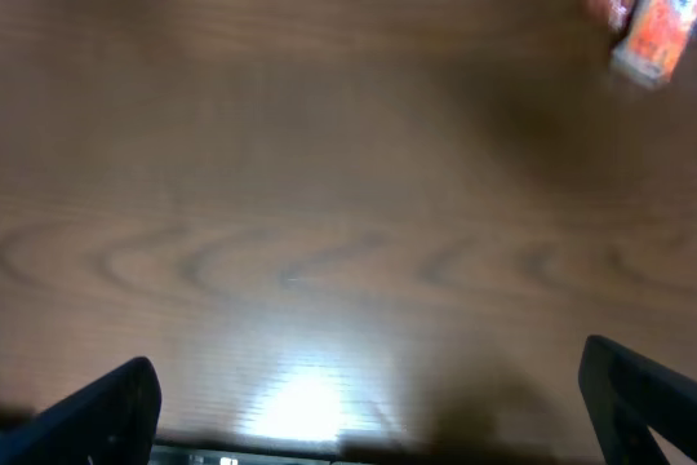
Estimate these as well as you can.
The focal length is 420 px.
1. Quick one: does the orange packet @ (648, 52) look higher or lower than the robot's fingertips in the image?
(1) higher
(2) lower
1
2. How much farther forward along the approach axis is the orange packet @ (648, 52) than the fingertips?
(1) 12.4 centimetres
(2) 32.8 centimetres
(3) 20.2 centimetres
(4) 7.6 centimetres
2
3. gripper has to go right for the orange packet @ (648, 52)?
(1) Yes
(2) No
1
